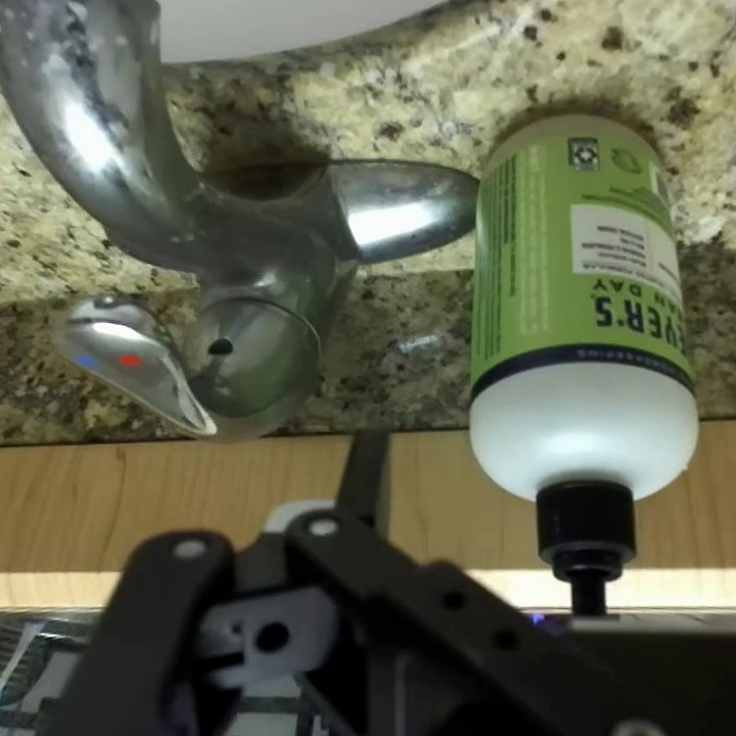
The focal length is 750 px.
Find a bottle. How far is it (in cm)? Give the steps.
Location: (582, 374)
Edge pixels: (471, 364), (689, 364)
Size in pixels = 689 - 471 = 218 px
Physical size ~ 6.4 cm
Depth = focal length * physical size / size in pixels = 750 * 6.4 / 218 = 22.0 cm
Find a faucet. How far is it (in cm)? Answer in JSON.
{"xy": [269, 228], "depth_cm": 25.1}
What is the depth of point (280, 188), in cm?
28.5
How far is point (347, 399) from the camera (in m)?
0.32
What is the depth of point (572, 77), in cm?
26.1
